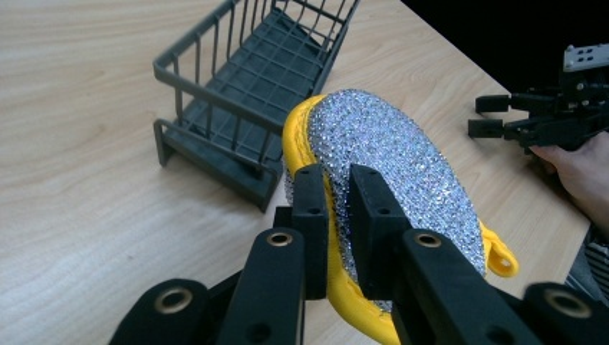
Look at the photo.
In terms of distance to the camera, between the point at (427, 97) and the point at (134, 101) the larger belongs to the point at (427, 97).
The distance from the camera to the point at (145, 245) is 0.218 metres.
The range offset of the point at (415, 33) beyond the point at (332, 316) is 0.295 metres.
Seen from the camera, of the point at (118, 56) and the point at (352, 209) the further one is the point at (118, 56).
